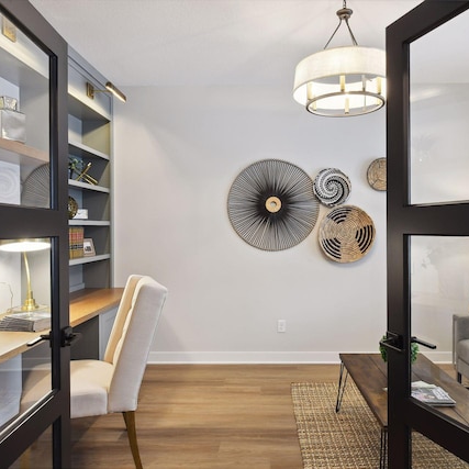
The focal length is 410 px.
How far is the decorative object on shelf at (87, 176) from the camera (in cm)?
362.5
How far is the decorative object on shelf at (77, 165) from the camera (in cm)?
343.0
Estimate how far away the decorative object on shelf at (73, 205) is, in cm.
331.6
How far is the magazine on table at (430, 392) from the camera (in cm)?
120.1
